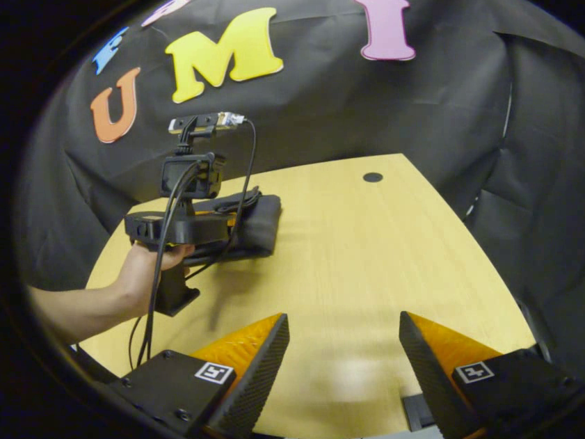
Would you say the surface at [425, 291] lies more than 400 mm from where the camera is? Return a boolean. false
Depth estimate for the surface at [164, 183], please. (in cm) 24.6 cm
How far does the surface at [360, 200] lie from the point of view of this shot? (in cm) 51.3 cm
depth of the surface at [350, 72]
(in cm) 48.6 cm
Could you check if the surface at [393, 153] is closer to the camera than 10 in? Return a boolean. false
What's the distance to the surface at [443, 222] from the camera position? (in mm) 380 mm
